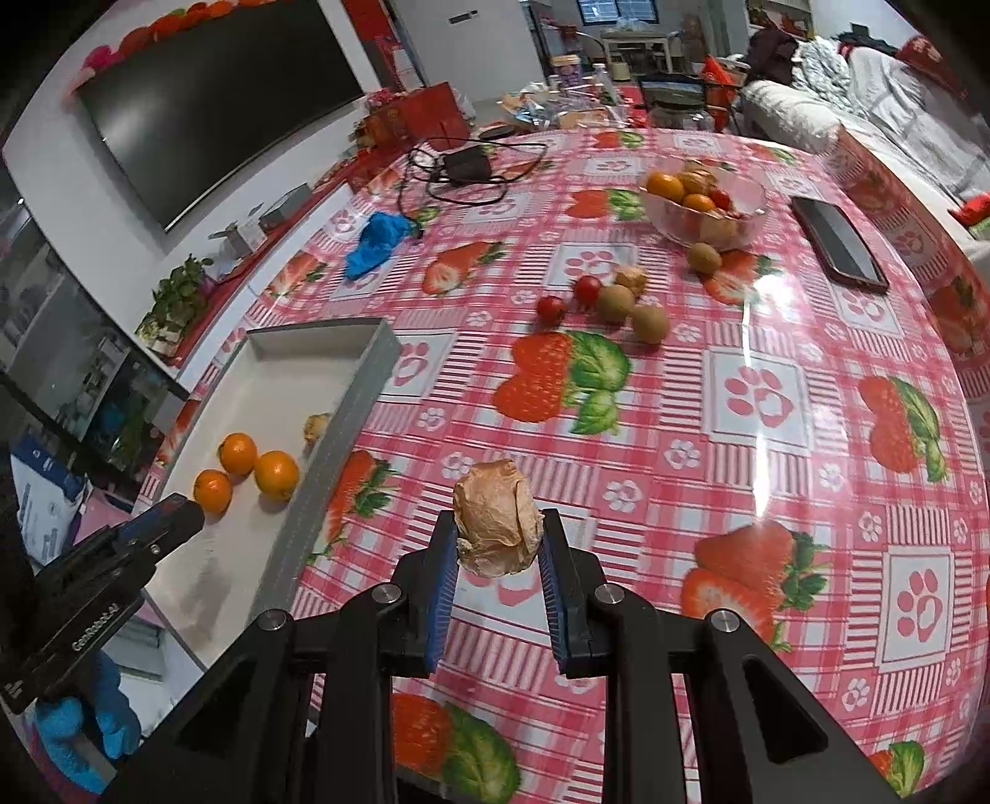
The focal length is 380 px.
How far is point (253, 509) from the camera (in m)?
0.248
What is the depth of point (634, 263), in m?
0.283
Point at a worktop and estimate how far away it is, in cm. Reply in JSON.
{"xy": [768, 470], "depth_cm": 16.8}
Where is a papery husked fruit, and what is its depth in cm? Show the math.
Position in the image: (497, 527)
Edge pixels: (492, 461), (503, 576)
Size in the image = √((503 - 492)² + (576 - 461)²) = 116 px
Real size ≈ 3.6 cm
Depth = focal length · real size / size in the image = 380 · 3.6 / 116 = 11.8 cm
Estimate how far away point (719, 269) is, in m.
0.256
